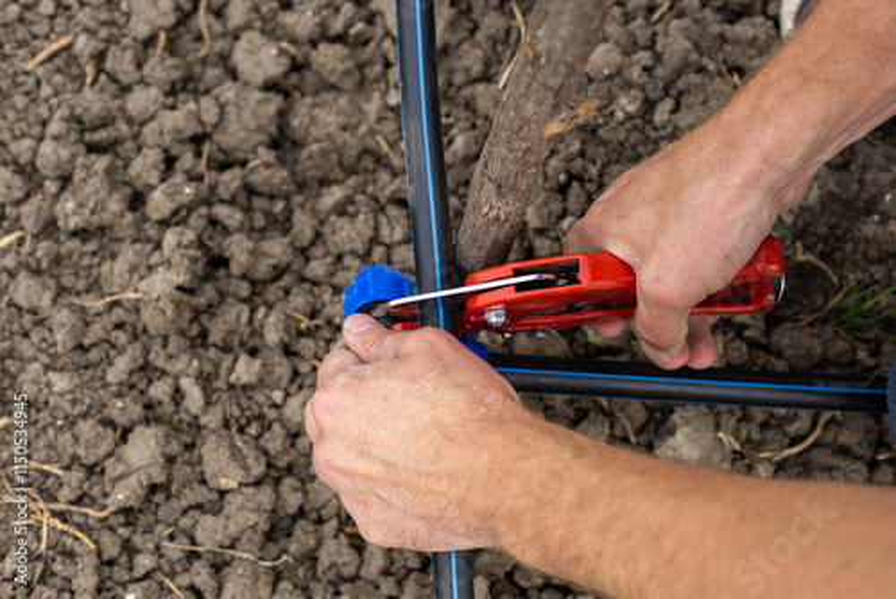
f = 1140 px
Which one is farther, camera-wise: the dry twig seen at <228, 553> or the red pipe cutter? the dry twig
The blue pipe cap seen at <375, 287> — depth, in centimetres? about 54.7cm
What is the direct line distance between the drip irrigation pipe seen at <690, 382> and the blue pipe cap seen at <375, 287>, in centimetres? about 17.9cm
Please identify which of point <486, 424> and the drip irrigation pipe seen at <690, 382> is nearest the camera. point <486, 424>
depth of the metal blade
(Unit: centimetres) about 52.0cm
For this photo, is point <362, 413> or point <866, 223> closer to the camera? point <362, 413>
